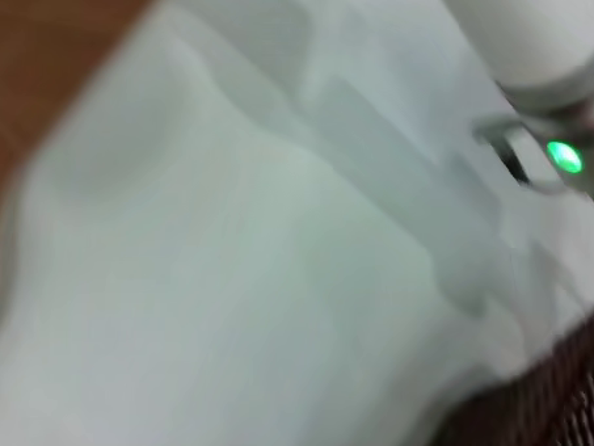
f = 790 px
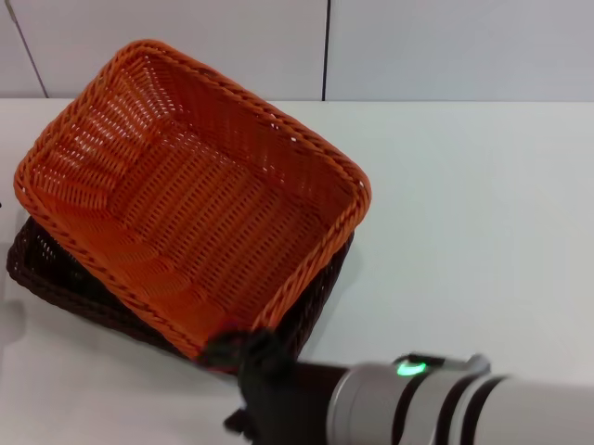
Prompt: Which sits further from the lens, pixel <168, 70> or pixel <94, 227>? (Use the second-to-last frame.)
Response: pixel <168, 70>

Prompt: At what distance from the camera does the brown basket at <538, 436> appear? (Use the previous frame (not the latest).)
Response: 30.3 cm

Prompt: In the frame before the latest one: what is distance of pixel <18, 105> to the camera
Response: 27.5 cm

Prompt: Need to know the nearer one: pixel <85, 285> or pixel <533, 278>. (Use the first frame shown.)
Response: pixel <85, 285>

